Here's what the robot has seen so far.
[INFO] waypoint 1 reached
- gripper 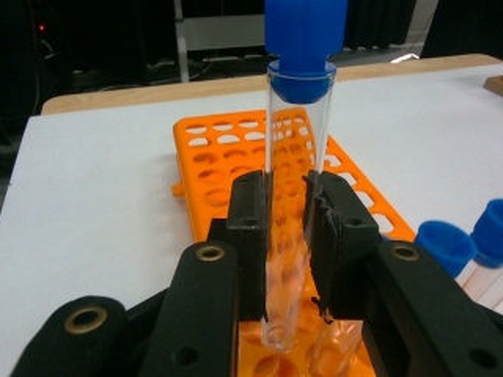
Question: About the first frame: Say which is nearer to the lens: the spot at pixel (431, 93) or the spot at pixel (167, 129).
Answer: spot at pixel (167, 129)

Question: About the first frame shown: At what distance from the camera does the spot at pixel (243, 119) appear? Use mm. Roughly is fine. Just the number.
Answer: 300

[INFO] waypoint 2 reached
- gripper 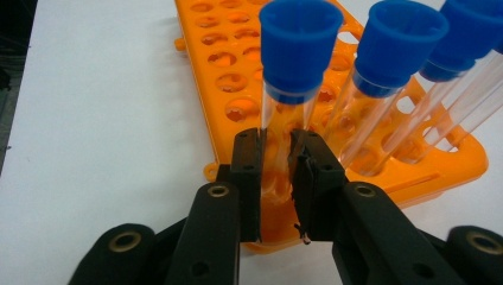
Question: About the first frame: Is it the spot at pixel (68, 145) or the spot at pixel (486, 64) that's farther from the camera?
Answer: spot at pixel (486, 64)

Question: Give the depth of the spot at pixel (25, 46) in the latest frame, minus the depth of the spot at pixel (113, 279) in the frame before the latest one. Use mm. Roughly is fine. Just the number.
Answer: 855

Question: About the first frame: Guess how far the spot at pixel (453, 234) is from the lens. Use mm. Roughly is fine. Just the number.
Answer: 104

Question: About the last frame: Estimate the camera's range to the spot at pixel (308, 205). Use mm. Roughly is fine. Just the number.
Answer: 81

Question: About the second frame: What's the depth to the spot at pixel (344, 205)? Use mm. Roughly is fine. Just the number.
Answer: 70

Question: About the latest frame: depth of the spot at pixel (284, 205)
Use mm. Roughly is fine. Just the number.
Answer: 94

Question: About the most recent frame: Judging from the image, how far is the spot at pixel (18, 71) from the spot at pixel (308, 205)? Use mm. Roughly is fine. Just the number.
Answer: 1553

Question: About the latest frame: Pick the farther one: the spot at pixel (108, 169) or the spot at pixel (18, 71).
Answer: spot at pixel (18, 71)

